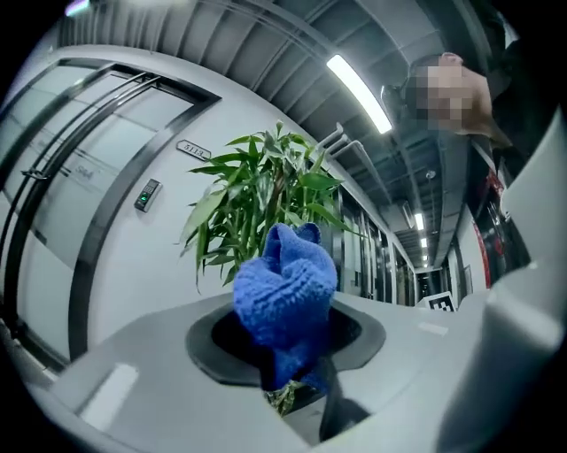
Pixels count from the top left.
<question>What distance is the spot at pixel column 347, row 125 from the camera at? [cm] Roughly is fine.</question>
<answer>168 centimeters</answer>
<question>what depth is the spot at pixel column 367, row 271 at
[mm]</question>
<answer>1842 millimeters</answer>
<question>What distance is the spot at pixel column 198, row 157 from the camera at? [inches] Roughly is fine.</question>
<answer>31 inches</answer>
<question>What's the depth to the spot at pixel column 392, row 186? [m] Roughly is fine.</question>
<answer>2.42 meters</answer>
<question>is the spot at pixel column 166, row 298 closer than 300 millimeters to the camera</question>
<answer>no</answer>
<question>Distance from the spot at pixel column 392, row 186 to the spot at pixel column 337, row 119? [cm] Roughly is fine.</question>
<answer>194 centimeters</answer>
